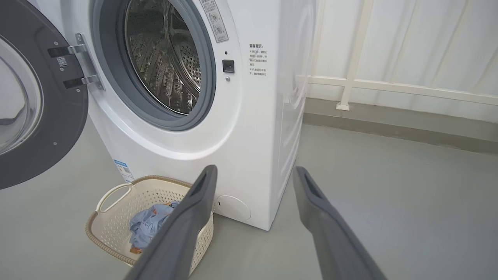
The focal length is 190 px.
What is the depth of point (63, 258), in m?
0.50
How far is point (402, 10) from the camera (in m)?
0.84
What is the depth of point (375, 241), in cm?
52.7
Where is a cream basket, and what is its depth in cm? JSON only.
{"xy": [153, 189], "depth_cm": 59.6}
